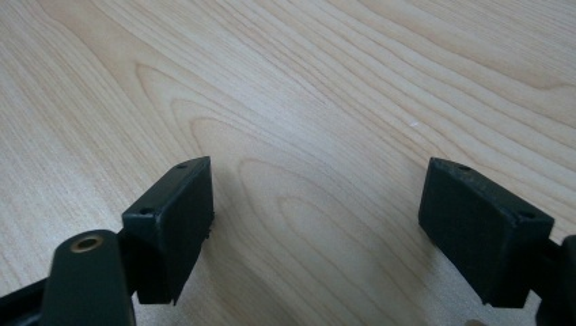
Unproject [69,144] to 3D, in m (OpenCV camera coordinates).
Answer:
(-0.091, -0.008, 0.123)

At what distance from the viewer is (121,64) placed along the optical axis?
143 millimetres

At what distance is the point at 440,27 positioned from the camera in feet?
0.502

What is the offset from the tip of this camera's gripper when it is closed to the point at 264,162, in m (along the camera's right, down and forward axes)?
(-0.018, -0.007, 0.006)

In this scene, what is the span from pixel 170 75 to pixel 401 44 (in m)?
0.114

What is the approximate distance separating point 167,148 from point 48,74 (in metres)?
0.078

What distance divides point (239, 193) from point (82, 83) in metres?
0.096

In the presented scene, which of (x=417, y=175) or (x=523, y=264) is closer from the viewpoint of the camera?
(x=523, y=264)

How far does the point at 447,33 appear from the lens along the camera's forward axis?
15.1 cm

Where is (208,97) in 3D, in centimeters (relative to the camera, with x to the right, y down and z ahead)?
(-3.6, -3.0, 13.3)

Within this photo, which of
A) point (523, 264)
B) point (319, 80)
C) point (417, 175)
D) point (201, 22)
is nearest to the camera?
point (523, 264)

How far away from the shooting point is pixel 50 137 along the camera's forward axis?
12.5 cm

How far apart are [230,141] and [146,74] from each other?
0.191ft

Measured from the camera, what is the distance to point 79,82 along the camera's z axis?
0.455ft

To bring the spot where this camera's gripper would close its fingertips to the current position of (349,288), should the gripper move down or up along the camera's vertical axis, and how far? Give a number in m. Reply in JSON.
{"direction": "down", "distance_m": 0.035}

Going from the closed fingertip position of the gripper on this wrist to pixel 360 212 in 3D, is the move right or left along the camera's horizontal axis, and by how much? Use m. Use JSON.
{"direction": "right", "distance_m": 0.018}

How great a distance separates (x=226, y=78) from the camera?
0.454ft

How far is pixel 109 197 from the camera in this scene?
0.368ft

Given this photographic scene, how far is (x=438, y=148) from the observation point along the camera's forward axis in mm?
120

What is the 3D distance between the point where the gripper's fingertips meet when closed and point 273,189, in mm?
15

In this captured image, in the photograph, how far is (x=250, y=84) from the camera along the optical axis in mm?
136

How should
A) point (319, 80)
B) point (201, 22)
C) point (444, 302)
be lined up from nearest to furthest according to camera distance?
point (444, 302)
point (319, 80)
point (201, 22)

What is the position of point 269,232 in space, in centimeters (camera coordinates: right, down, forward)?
(-0.6, 2.5, 10.5)

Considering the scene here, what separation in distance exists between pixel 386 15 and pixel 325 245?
5.02 inches

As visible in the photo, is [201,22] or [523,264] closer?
[523,264]

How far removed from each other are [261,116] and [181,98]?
3.8 centimetres
